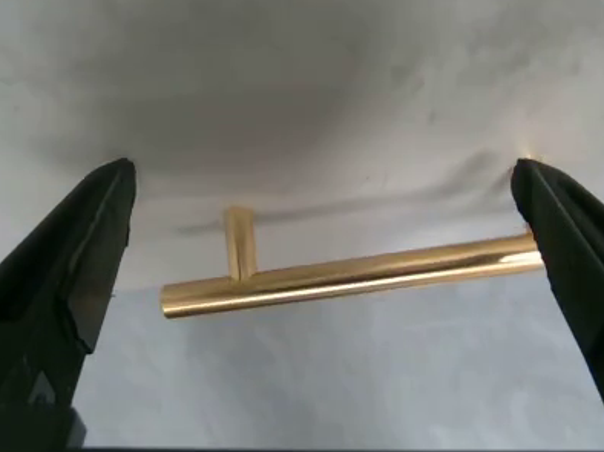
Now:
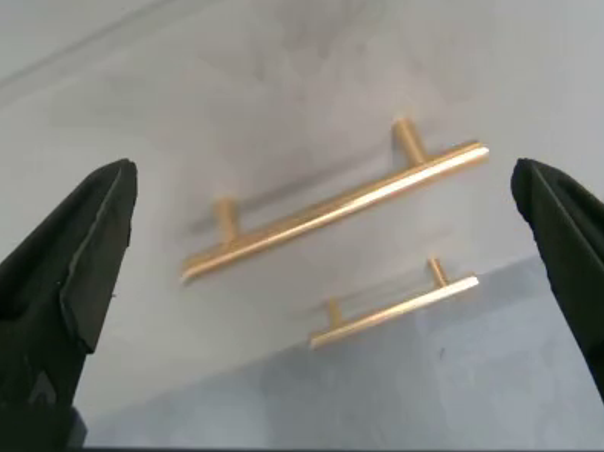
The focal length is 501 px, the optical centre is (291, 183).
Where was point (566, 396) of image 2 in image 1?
[496, 348]
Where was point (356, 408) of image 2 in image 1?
[283, 325]
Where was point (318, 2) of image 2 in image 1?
out of view
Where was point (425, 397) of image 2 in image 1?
[356, 326]
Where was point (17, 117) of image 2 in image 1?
out of view
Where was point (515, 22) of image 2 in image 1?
out of view
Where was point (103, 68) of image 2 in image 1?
out of view
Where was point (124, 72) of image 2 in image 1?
out of view
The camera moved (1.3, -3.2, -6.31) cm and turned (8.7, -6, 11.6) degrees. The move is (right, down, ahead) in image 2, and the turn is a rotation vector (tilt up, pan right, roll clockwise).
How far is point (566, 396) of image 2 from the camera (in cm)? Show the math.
Same point in image 1: (496, 348)
Lens distortion: small
Without the rotation = (496, 348) rotated by (-8.7, 6, -11.6) degrees = (616, 392)
Shift in x = 616 − 566 = 50 px
Pixels from centre = 616 − 291 = 325 px
Depth = (focal length × move right − pixels from centre × move ahead) ÷ shift = (501 × 1.3 − 325 × (-6.31)) ÷ 50 = (651.3 − (-2050.75)) ÷ 50 = 2702.05 ÷ 50 = 54.0 cm
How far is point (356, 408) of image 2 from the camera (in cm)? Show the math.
Same point in image 1: (283, 325)
Lens distortion: small
Without the rotation = (283, 325) rotated by (-8.7, 6, -11.6) degrees = (375, 406)
Shift in x = 375 − 356 = 19 px
Pixels from centre = 375 − 291 = 84 px
Depth = (focal length × move right − pixels from centre × move ahead) ÷ shift = (501 × 1.3 − 84 × (-6.31)) ÷ 19 = (651.3 − (-530.04)) ÷ 19 = 1181.34 ÷ 19 = 62.2 cm
